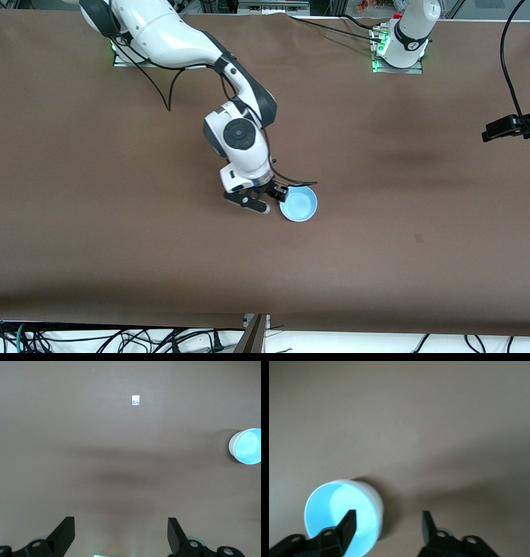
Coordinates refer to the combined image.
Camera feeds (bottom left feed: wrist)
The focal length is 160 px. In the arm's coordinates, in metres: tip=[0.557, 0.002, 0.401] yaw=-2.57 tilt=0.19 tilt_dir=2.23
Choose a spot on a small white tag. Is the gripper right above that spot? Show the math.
Small white tag: at (135, 400)
Going straight down, the gripper lands at: (126, 446)
Gap right in the image ≈ 0.036 m
Gap up in the image ≈ 0.152 m
Image right, in the arm's axes = (cos(yaw), sin(yaw)) = (cos(-2.57), sin(-2.57)) = (-0.841, -0.541)
Image up, in the arm's axes = (-sin(yaw), cos(yaw)) = (0.541, -0.841)
Move = gap right × image right + gap up × image up = 0.036 × (-0.841, -0.541) + 0.152 × (0.541, -0.841) = (0.052, -0.147) m
New position = tip + move = (0.557, 0.002) + (0.052, -0.147) = (0.609, -0.145) m
Distance to move = √(0.052² + (-0.147)²) = 0.156 m
Lined up (within 0.02 m)? 0.156 ≥ 0.02, so no
